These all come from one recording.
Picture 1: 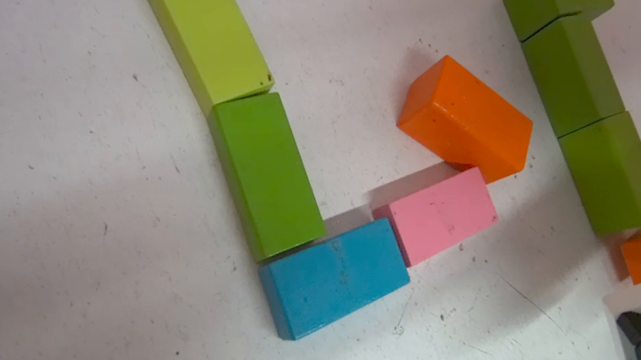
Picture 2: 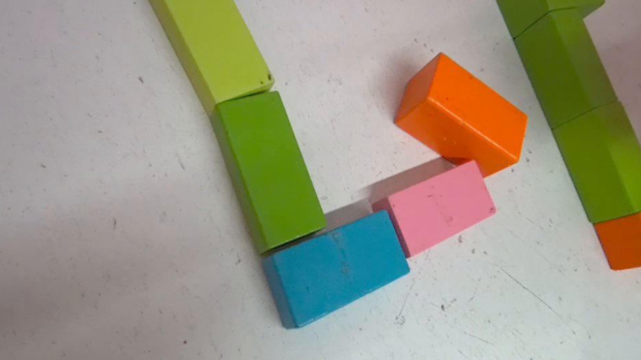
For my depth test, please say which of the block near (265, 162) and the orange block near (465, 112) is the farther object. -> The orange block
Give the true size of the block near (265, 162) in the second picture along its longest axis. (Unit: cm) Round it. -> 6cm
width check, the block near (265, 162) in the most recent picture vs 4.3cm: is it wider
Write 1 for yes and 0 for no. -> 0
